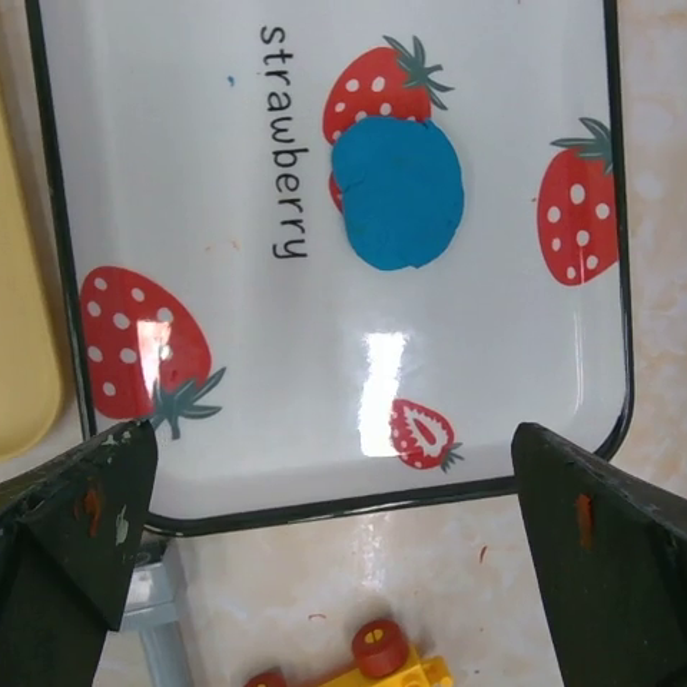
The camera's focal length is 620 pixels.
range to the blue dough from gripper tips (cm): 18.2
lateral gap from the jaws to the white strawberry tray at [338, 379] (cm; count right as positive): 0.1
